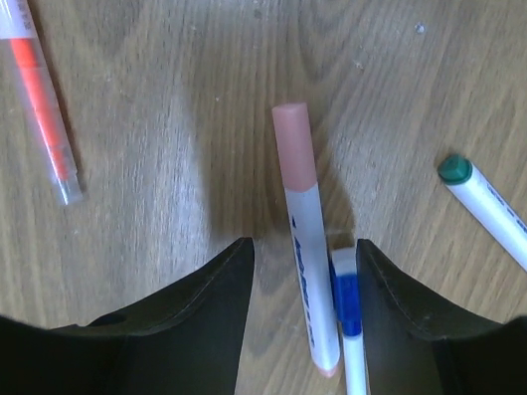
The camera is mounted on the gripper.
The lateral offset of the blue-capped marker near x=343, y=258 from the gripper fingertips is 0.016 meters right.
Along where the gripper points, the separation between its tips and the salmon-pink cap near x=294, y=148 is 0.021 meters.
In the photo, the orange highlighter near x=34, y=84 is found to the left of the gripper.
The forward offset of the orange highlighter near x=34, y=84 from the gripper's fingertips along the gripper's pointing direction is 0.025 meters.
The left/right displacement of the salmon-pink cap near x=294, y=148 relative to the tool tip is 0.003 meters left.
